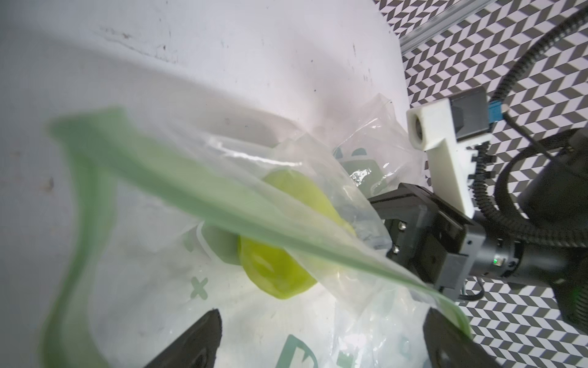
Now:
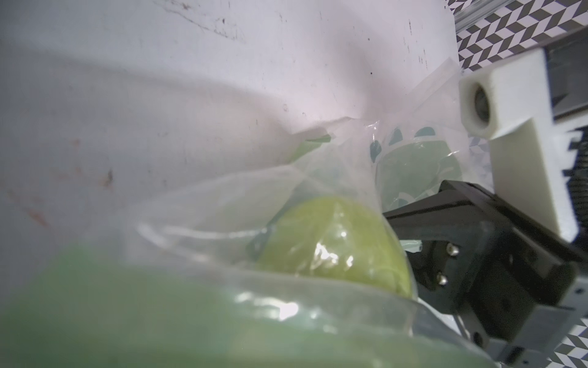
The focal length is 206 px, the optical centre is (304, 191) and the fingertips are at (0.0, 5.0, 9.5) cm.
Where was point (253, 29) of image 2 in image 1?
[194, 54]
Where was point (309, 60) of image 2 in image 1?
[251, 80]
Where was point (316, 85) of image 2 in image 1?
[259, 102]
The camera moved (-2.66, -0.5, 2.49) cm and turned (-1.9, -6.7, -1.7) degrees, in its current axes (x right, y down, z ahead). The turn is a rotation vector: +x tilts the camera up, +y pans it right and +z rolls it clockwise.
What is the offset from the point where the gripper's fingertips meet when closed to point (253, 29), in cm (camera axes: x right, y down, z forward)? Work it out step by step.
Match in image 1: (194, 54)
Lens distortion: small
With the camera's turn undone = (194, 54) rotated by (1.9, 6.7, 1.7) degrees = (225, 49)
Shift in x = 225 - 253 = -28 px
Pixels from centre = 225 - 304 = -79 px
Depth = (focal length * move right - pixels from centre * move ahead) / shift = (206 * (-2.66) - (-79) * 2.49) / (-28) = (-547.96 - (-196.71)) / (-28) = -351.25 / (-28) = 12.5 cm
Right of the camera ≈ -3.1 cm
Down from the camera ≈ -9.2 cm
Offset = (right, down, depth) - fingertips = (-3.1, -9.2, 12.5) - (0.0, 5.0, 9.5) = (-3.1, -14.2, 3.0) cm
Between the fingers? no
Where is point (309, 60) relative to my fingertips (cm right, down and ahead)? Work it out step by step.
Match in image 1: (251, 80)
Lens distortion: small
With the camera's turn undone = (251, 80) rotated by (1.9, 6.7, 1.7) degrees = (279, 72)
Shift in x = 279 - 309 = -30 px
Pixels from centre = 279 - 304 = -25 px
Depth = (focal length * move right - pixels from centre * move ahead) / shift = (206 * (-2.66) - (-25) * 2.49) / (-30) = (-547.96 - (-62.25)) / (-30) = -485.71 / (-30) = 16.2 cm
Right of the camera ≈ 0.4 cm
Down from the camera ≈ -9.7 cm
Offset = (right, down, depth) - fingertips = (0.4, -9.7, 16.2) - (0.0, 5.0, 9.5) = (0.4, -14.7, 6.7) cm
Between the fingers? no
